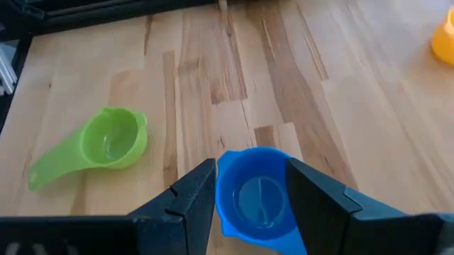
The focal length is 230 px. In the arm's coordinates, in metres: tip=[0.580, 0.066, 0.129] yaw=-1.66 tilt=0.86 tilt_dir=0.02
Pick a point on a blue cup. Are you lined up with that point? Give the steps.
Blue cup: pixel (256, 195)
Where the gripper would land if lowered vertically: (258, 208)
Gap right in the image ~ -0.001 m
Gap up in the image ~ 0.013 m
Image right, in the arm's axes = (cos(yaw), sin(yaw)) = (cos(-1.66), sin(-1.66)) = (-0.089, -0.996)
Image up, in the arm's axes = (-sin(yaw), cos(yaw)) = (0.996, -0.089)
Move = gap right * image right + gap up * image up = -0.001 * (-0.089, -0.996) + 0.013 * (0.996, -0.089) = (0.013, 0.000) m
New position = tip + move = (0.580, 0.066) + (0.013, 0.000) = (0.593, 0.066) m
Distance to move = sqrt(0.013**2 + 0.000**2) = 0.013 m
Lined up (within 0.02 m)? 0.013 < 0.02, so yes
